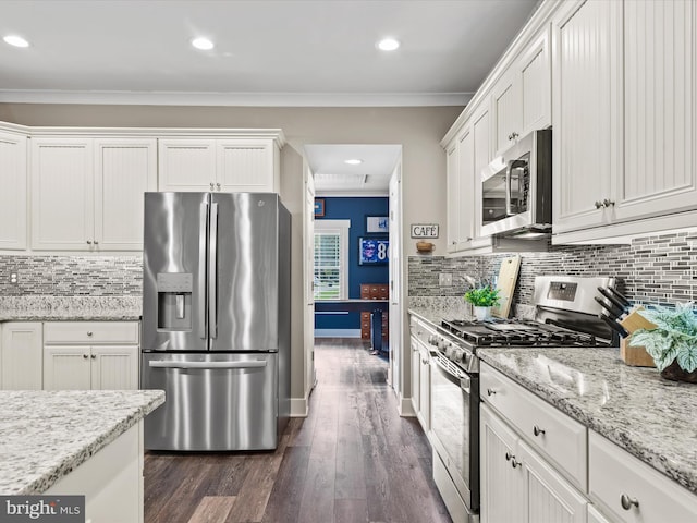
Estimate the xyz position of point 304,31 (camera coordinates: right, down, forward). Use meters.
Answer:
(-0.28, -1.47, 2.91)

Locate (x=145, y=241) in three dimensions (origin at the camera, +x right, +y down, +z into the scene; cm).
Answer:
(-140, -14, 314)

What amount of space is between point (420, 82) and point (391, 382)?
2.99m

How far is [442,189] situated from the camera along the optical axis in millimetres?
4047

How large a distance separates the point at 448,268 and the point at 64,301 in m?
3.37

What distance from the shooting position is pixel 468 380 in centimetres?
199

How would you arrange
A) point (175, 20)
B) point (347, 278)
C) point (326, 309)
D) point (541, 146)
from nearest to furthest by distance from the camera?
1. point (541, 146)
2. point (175, 20)
3. point (326, 309)
4. point (347, 278)

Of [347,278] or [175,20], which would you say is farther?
[347,278]

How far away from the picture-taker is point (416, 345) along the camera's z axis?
3.53m

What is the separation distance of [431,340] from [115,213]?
2.70m

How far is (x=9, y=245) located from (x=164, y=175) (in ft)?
4.39

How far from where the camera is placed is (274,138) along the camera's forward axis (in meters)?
3.72

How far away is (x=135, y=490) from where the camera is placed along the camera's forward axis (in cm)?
106

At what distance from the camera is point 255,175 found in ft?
12.1

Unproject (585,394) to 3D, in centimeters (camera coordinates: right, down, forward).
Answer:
(62, 35, 119)

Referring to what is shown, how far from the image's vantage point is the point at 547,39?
6.61 feet

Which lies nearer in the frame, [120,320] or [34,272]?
[120,320]

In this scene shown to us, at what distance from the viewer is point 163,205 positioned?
314 centimetres

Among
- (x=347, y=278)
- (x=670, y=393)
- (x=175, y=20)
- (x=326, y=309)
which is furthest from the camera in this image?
(x=347, y=278)

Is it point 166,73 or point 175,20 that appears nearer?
point 175,20

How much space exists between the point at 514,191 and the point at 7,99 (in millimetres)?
4314

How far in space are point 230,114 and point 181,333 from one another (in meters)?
2.00

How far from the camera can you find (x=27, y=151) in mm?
3689
